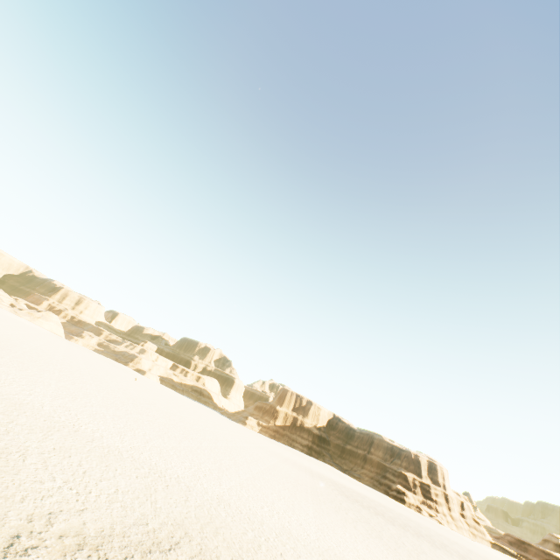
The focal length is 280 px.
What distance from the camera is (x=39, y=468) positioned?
5.89 metres

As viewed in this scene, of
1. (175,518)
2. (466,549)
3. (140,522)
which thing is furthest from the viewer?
(466,549)

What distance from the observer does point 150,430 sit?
15078 mm

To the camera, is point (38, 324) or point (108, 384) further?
point (38, 324)

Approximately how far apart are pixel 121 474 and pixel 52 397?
7.08 m

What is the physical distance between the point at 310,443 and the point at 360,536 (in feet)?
241

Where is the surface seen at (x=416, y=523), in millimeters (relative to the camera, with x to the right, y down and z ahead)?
(18086, 32392, 37219)

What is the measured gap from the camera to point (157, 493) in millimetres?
7438

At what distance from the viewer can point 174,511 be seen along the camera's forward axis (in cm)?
691

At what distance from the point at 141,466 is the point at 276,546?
15.4ft

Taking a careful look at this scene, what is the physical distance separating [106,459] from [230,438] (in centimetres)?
2600

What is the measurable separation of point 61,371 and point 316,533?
2030 cm

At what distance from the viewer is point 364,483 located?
71.9 m

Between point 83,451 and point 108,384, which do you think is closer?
point 83,451

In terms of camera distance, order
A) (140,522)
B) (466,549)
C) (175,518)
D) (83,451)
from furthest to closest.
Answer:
(466,549)
(83,451)
(175,518)
(140,522)

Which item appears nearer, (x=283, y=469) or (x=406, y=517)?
(x=283, y=469)

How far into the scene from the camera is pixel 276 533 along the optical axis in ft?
28.8

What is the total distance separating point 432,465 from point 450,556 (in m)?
65.1

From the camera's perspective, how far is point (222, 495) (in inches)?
391

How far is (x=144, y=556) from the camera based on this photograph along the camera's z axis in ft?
15.5

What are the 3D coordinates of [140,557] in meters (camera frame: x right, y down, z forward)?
(-2.31, 4.60, 4.64)

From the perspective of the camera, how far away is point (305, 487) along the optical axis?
2150 centimetres

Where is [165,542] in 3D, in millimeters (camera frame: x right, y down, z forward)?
(-2217, 5089, 5438)
